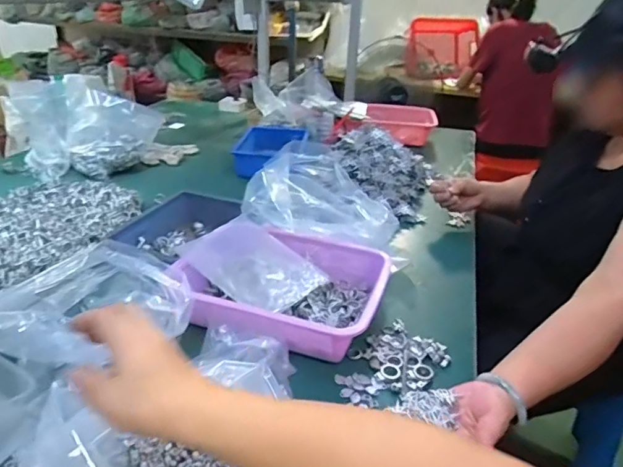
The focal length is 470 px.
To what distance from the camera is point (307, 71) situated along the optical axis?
154.5cm

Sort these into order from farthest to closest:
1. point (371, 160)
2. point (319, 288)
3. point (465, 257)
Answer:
point (371, 160)
point (465, 257)
point (319, 288)

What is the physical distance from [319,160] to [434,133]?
0.643m

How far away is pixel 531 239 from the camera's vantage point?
903 mm

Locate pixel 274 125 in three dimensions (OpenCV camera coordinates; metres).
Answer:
(-0.108, -0.317, 1.367)

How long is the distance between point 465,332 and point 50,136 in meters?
1.119

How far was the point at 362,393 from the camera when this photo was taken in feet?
1.893

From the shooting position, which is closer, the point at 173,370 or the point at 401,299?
the point at 173,370

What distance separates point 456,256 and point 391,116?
733mm

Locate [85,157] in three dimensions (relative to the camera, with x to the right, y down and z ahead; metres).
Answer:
(-0.564, -0.189, 1.161)

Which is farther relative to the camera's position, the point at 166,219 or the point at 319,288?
the point at 166,219

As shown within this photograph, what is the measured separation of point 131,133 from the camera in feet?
4.000

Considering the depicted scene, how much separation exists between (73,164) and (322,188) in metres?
0.659

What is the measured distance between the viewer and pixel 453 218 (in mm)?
1013

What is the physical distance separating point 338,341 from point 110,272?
0.325m

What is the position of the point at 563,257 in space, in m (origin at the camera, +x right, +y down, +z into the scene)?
(0.458, 0.044, 0.845)

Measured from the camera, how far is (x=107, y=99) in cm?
112.4

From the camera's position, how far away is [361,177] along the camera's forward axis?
1.055 m

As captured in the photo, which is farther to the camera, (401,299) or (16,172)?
(16,172)

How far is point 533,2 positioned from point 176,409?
273.7 centimetres

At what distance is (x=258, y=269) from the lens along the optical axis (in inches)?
28.66

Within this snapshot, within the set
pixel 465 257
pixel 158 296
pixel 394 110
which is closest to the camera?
pixel 158 296

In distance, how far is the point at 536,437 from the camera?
1246 mm
